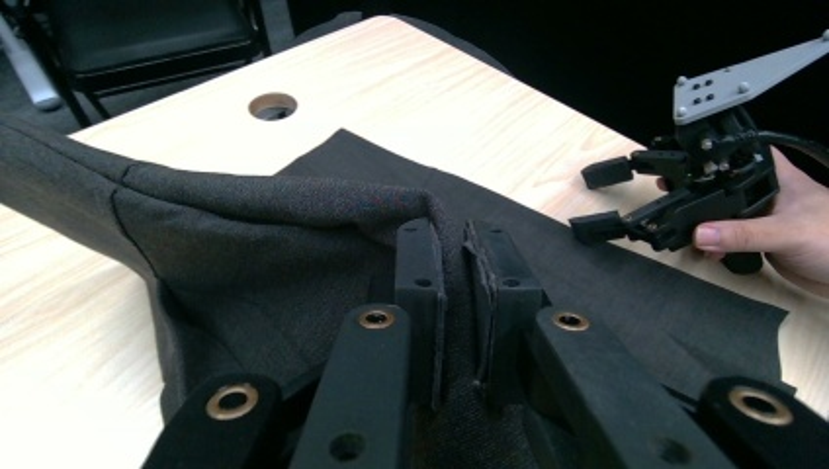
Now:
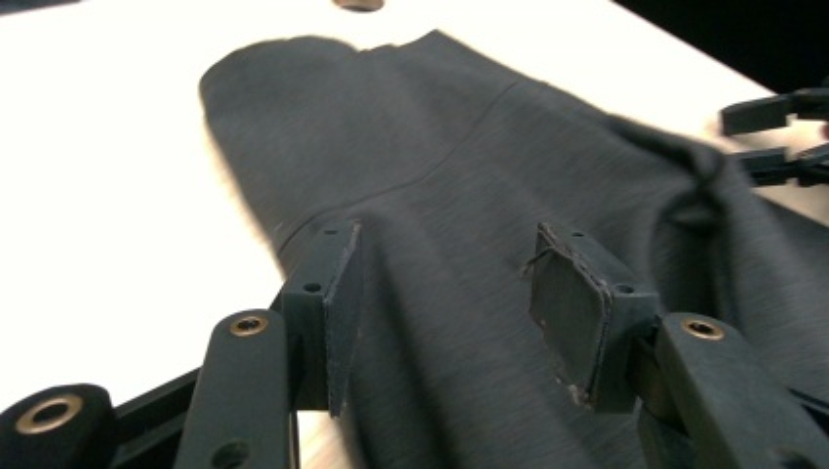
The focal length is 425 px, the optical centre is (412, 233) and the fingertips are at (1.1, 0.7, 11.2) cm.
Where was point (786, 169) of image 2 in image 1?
[618, 229]
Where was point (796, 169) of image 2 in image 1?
[625, 229]
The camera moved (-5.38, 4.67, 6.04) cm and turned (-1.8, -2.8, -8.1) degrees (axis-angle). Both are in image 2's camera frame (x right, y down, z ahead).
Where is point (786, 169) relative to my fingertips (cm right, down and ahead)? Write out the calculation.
Same point in image 1: (618, 229)
Lens distortion: small
Corrected for the turn = (618, 229) rotated by (1.8, 2.8, 8.1) degrees = (644, 247)
Parallax in x = 644 - 786 = -142 px
Pixels from centre = 644 - 412 = 232 px
Depth = (focal length · move right - pixels from centre · move ahead) / parallax = (425 · (-5.38) - 232 · 6.04) / (-142) = (-2286.5 - 1401.28) / (-142) = -3687.78 / (-142) = 26.0 cm
Right of the camera ≈ 23.2 cm
Down from the camera ≈ -4.0 cm
Offset = (right, down, depth) - fingertips = (23.2, -4.0, 26.0) - (1.1, 0.7, 11.2) = (22.1, -4.7, 14.8) cm
Between the fingers? no
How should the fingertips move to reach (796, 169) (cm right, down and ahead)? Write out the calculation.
Same point in image 1: (625, 229)
Lens distortion: small
Corrected for the turn = (625, 229) rotated by (1.8, 2.8, 8.1) degrees = (651, 248)
Parallax in x = 651 - 796 = -145 px
Pixels from centre = 651 - 412 = 239 px
Depth = (focal length · move right - pixels from centre · move ahead) / parallax = (425 · (-5.38) - 239 · 6.04) / (-145) = (-2286.5 - 1443.56) / (-145) = -3730.06 / (-145) = 25.7 cm
Right of the camera ≈ 23.5 cm
Down from the camera ≈ -4.0 cm
Offset = (right, down, depth) - fingertips = (23.5, -4.0, 25.7) - (1.1, 0.7, 11.2) = (22.4, -4.7, 14.5) cm
Between the fingers? no
